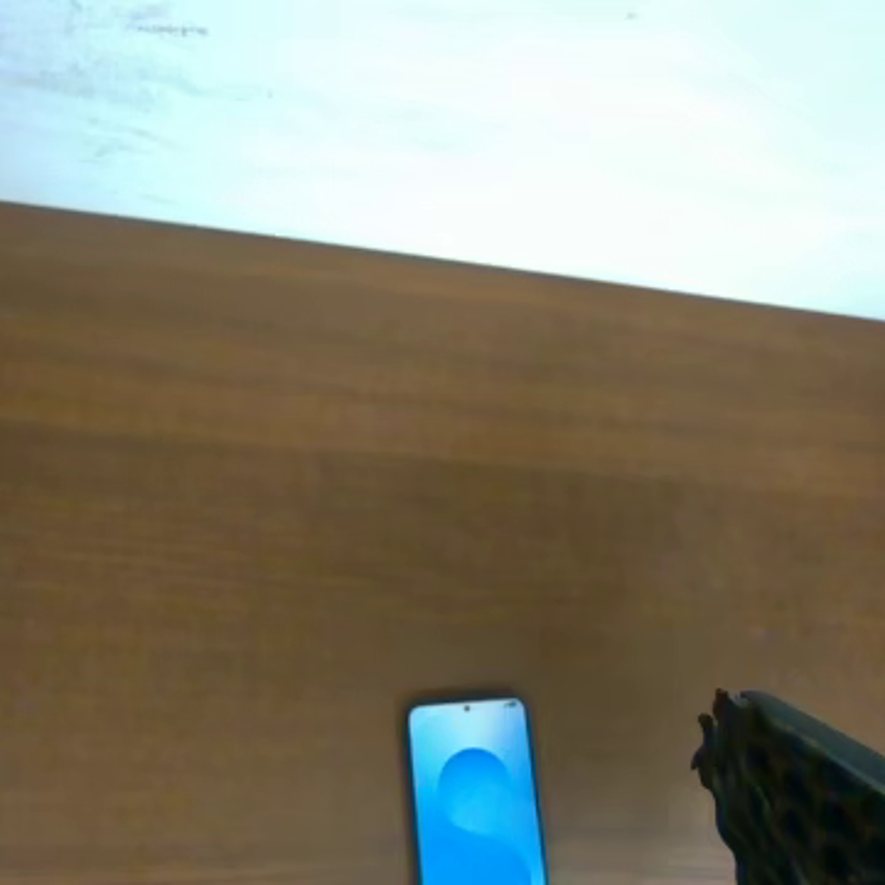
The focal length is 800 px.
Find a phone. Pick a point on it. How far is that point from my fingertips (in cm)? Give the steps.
Where the fingertips would meet: pixel (348, 726), depth: about 9.5 cm
Phone: pixel (470, 753), depth: about 47.1 cm
Ahead = object depth - fingertip depth = 47.1 - 9.5 = 37.6 cm
Right of the fingertips: about 6.9 cm
Down from the fingertips: about 14.9 cm
Total distance = sqrt(ahead^2 + right^2 + down^2) = sqrt(37.6^2 + 6.9^2 + 14.9^2) = 41.0 cm
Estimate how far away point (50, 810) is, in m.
0.426
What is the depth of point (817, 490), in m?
0.583
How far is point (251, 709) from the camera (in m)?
0.462
